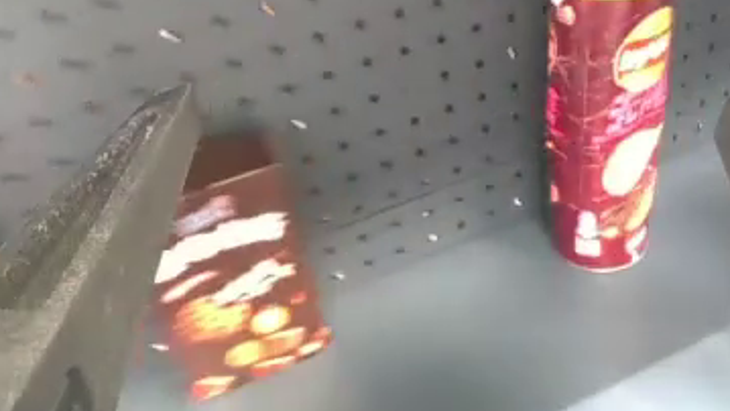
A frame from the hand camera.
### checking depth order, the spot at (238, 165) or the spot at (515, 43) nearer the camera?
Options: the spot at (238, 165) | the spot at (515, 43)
the spot at (238, 165)

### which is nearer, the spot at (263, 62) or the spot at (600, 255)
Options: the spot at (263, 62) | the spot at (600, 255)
the spot at (263, 62)

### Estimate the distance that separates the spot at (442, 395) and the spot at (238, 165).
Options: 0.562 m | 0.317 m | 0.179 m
0.179 m

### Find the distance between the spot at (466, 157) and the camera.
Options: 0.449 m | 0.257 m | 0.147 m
0.449 m

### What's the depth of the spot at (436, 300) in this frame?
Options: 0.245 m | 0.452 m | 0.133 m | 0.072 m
0.452 m

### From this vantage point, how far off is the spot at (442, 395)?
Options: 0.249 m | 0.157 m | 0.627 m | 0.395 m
0.395 m

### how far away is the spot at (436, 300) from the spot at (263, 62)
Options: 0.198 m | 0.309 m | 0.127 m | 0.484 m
0.198 m

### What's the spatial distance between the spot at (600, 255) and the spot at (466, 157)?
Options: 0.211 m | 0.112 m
0.112 m

